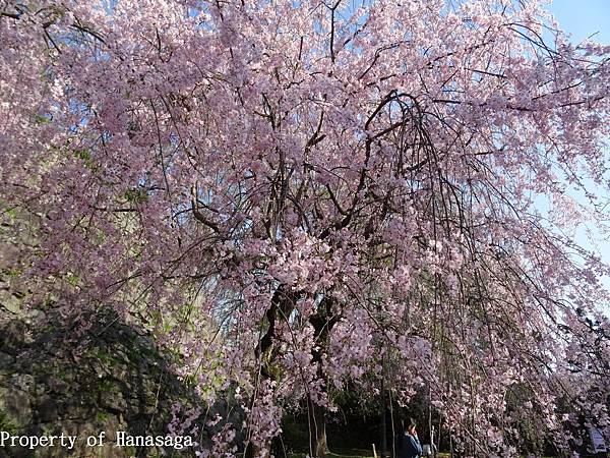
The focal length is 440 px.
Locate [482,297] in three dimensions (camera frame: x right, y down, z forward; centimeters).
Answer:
(94, 36, 234)

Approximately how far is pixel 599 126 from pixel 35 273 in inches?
165

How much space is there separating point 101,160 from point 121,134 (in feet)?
1.07

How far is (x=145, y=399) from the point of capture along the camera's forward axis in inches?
212

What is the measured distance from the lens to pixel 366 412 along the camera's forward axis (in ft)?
36.0

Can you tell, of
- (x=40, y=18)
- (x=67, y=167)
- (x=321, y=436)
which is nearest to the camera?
(x=40, y=18)

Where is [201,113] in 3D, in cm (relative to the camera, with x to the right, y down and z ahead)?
(-85, -95, 365)

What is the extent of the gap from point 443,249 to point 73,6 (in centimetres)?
312

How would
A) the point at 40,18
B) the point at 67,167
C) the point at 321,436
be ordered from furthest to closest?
1. the point at 321,436
2. the point at 67,167
3. the point at 40,18

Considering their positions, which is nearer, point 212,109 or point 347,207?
point 212,109

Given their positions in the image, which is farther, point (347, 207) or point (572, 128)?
point (347, 207)

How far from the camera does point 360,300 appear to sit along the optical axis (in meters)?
2.63

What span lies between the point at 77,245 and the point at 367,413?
9688 mm

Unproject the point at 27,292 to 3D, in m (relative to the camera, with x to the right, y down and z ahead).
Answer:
(-3.20, 0.73, 5.11)

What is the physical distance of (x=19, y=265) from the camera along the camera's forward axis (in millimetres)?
4969

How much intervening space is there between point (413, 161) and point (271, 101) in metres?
1.12

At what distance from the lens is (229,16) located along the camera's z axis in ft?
8.95

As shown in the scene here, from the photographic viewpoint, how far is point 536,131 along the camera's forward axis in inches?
129

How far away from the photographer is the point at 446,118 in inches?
117

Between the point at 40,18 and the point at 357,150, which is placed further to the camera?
the point at 357,150

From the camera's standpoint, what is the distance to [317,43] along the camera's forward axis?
428 cm

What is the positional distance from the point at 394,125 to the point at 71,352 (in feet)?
14.1

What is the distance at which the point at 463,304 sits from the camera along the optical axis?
2.48 m
